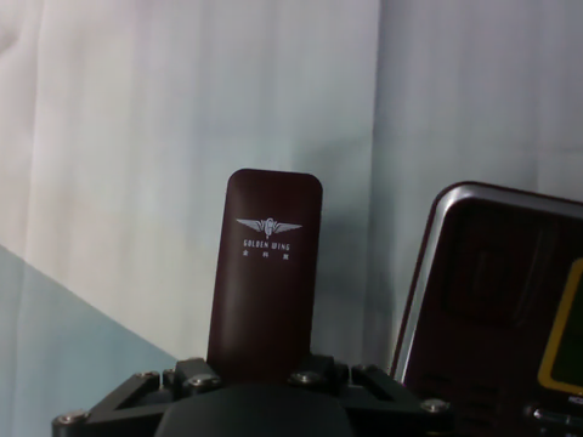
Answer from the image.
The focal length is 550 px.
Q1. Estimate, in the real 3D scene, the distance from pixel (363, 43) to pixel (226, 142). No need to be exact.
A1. 10 centimetres

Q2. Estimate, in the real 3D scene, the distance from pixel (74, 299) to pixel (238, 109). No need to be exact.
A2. 15 centimetres

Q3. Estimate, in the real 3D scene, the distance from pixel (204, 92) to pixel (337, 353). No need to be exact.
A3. 18 centimetres

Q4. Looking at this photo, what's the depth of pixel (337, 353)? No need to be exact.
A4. 33 centimetres

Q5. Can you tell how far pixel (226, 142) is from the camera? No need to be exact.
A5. 33 centimetres

